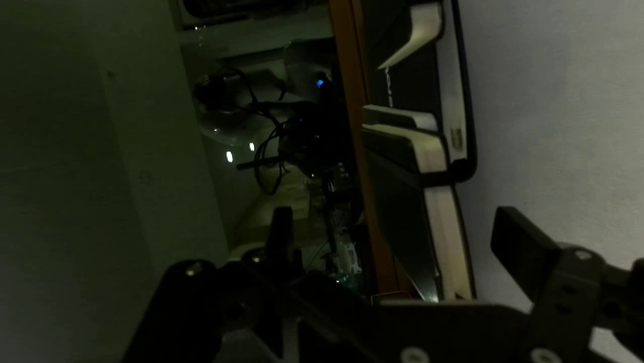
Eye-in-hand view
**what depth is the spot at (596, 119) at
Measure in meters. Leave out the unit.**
0.24

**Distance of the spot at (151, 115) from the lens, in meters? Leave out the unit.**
4.00

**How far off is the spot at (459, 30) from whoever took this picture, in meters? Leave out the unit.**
0.18

